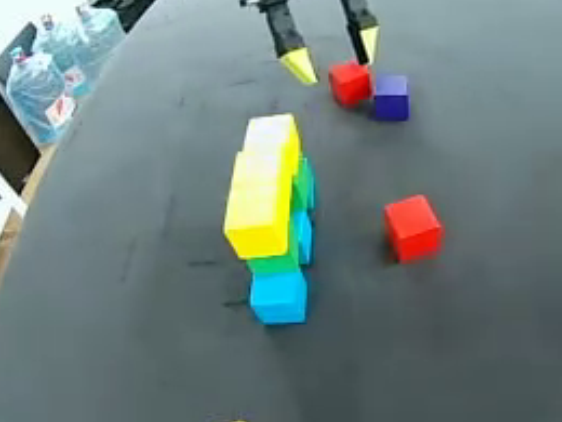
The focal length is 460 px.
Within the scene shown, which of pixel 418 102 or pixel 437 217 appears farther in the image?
pixel 418 102

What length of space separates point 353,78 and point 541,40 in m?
0.247

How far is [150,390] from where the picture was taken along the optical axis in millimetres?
302

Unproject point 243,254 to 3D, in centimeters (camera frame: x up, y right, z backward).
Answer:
(-2.4, -2.2, -26.5)

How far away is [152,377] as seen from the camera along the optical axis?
30.8 centimetres

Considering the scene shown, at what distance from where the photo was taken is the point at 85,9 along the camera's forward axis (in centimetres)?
198.8

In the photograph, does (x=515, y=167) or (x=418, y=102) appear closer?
(x=515, y=167)

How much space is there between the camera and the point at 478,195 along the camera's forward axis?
0.330m

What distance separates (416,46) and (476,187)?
0.221m

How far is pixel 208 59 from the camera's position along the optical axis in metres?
0.563

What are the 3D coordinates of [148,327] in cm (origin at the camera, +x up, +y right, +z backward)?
(-8.5, -10.6, -33.5)

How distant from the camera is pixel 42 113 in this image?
6.480 ft

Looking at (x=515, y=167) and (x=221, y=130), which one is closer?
(x=515, y=167)

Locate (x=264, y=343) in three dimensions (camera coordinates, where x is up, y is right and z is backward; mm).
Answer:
(-88, -13, -302)

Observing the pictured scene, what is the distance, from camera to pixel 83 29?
1927 millimetres

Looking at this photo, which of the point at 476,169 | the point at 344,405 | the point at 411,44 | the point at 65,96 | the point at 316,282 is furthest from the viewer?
the point at 65,96

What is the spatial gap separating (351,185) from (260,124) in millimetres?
104

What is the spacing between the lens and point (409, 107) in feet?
1.358

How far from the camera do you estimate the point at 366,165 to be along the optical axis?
0.378m

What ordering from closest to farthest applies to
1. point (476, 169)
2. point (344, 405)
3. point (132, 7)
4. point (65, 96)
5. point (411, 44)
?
1. point (344, 405)
2. point (476, 169)
3. point (411, 44)
4. point (65, 96)
5. point (132, 7)

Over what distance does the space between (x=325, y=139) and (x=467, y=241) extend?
16.4 cm

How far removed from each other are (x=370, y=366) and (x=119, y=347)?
19.5 cm

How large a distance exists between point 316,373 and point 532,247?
7.01 inches
